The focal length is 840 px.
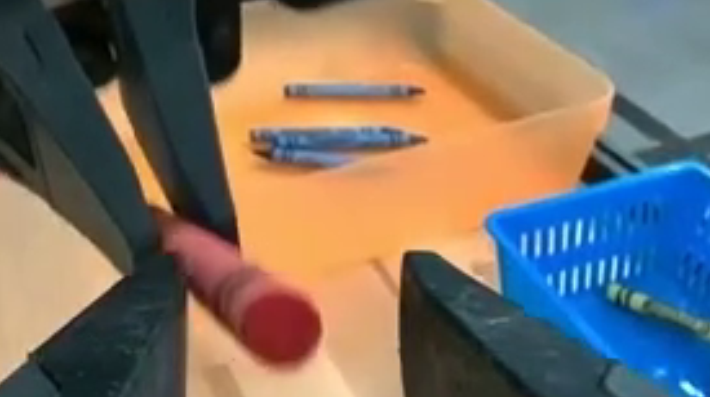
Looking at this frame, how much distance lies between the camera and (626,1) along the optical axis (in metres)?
2.67

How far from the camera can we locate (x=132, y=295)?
3.49 inches

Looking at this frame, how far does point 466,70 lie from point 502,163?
0.476ft

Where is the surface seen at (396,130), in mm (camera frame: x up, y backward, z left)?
(42, -515, -23)

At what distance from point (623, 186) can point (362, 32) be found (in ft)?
0.87

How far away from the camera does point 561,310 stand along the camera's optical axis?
1.083 feet

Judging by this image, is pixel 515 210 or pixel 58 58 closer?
pixel 58 58

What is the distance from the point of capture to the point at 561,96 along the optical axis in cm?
47.9

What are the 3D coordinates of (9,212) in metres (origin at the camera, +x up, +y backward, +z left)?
(-0.008, -0.450, 0.194)

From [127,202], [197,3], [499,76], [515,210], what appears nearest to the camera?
[127,202]

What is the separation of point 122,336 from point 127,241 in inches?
2.02

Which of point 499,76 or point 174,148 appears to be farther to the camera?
point 499,76

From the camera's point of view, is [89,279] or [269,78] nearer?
[89,279]

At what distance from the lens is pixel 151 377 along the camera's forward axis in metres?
0.07

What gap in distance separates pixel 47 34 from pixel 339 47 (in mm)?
471

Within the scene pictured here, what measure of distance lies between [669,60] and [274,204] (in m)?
2.20

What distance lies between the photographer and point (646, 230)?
411mm

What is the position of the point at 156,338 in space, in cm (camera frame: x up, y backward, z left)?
(-1.3, -7.8, 1.9)

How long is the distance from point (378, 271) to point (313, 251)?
0.04 metres

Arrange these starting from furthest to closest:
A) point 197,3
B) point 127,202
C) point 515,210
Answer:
point 515,210, point 197,3, point 127,202

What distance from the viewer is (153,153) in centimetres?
13.9

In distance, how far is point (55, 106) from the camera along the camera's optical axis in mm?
133

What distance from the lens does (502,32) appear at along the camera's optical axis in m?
0.52
